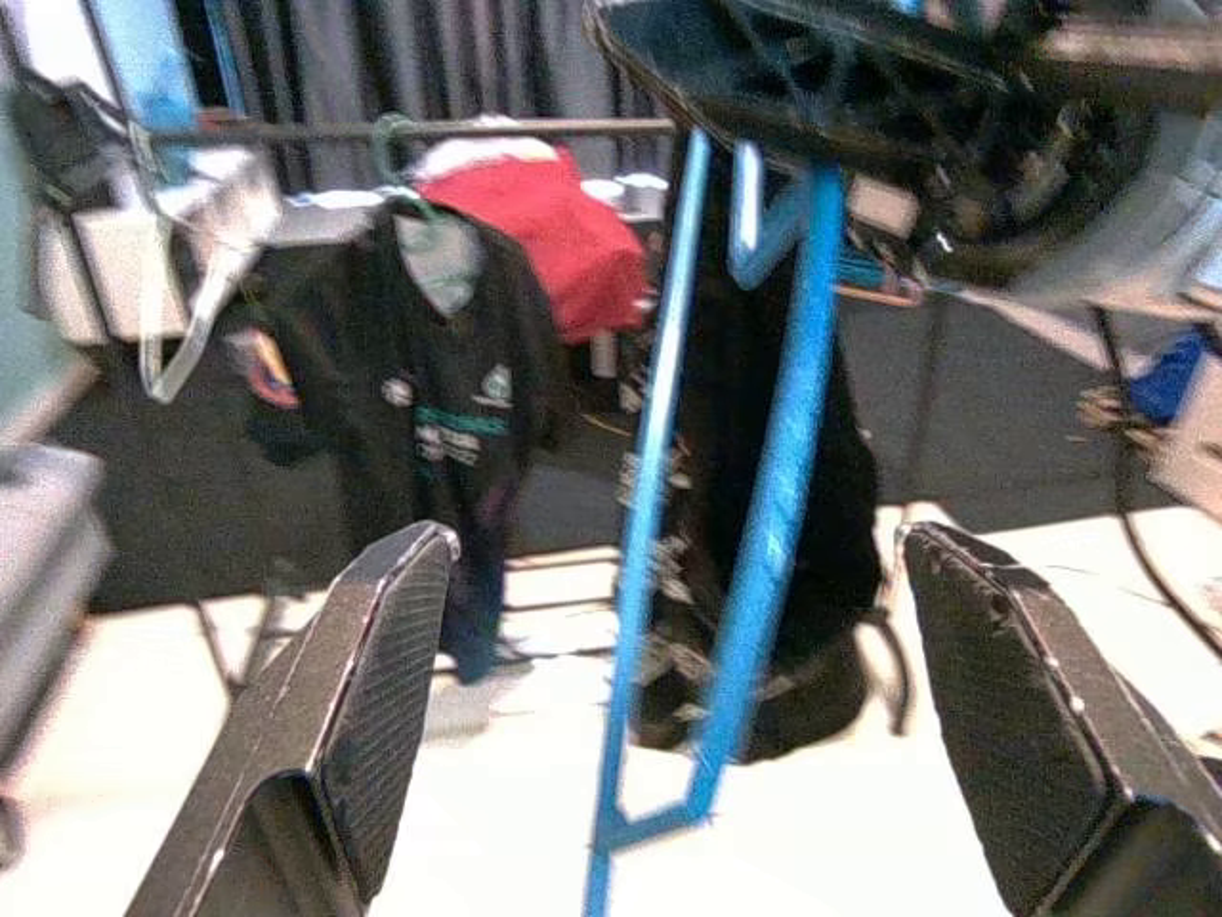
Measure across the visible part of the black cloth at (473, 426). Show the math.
Actual span ≈ 28.2 cm
Edges: (340, 480), (562, 391)
Span in pixels = √((562 - 340)² + (480 - 391)²) = 239 px
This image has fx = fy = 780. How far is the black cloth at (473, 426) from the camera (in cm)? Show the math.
Distance from the camera = focal length · actual span / span in pixels = 780 · 28.2 / 239 = 92.0 cm
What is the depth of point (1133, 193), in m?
0.13
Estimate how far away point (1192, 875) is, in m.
0.07
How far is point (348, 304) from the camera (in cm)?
86.1
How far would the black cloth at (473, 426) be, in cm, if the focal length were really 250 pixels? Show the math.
Distance from the camera = focal length · actual span / span in pixels = 250 · 28.2 / 239 = 29.5 cm
